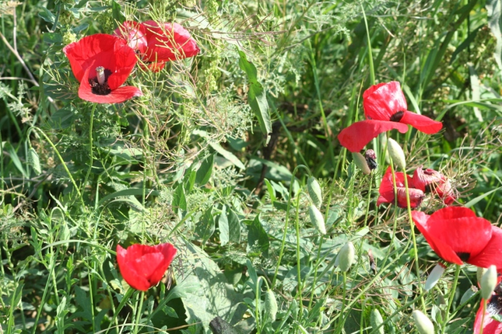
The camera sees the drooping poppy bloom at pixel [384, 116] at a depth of 65.4 cm.
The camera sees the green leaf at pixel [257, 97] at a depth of 75.7 cm.
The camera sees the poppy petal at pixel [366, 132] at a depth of 62.1 cm.
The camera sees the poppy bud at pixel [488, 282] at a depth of 53.9 cm.
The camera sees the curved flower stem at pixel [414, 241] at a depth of 59.8 cm.
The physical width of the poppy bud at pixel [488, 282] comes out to 0.9 cm.
